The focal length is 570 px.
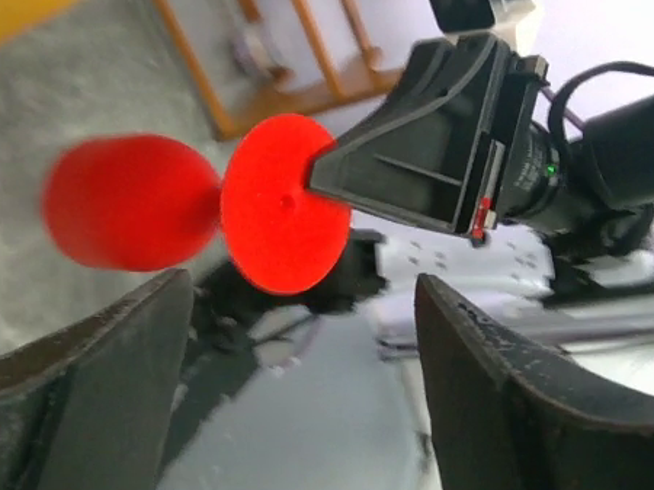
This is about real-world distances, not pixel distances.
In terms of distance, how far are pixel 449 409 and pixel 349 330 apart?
745 millimetres

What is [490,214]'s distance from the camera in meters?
0.28

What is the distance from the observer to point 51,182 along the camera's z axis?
0.32 m

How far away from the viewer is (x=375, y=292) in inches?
22.11

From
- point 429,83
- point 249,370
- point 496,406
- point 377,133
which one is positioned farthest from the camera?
point 249,370

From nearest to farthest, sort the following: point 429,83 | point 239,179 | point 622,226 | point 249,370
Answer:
point 239,179, point 429,83, point 622,226, point 249,370

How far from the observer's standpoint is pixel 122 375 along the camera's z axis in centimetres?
10.9

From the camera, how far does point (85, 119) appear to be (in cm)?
46.4

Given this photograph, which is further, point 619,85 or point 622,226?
point 619,85

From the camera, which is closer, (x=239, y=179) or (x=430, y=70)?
(x=239, y=179)

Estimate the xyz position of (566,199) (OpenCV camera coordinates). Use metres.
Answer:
(0.142, -0.027, 0.336)

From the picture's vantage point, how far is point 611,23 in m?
0.69

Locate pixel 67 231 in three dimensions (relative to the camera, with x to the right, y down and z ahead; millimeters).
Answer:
(-143, -7, 312)

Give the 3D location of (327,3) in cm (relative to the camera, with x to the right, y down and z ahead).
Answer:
(0.1, -24.9, 57.4)

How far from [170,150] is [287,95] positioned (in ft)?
1.15

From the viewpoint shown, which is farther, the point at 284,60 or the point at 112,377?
the point at 284,60

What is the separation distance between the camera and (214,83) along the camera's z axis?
0.63 metres

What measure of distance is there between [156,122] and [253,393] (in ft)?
0.97

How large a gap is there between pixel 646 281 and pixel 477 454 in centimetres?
54.4

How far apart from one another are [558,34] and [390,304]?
0.47 metres

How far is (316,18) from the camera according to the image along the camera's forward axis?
0.54 m

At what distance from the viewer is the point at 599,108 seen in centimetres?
73.4

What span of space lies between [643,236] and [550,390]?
0.35 meters
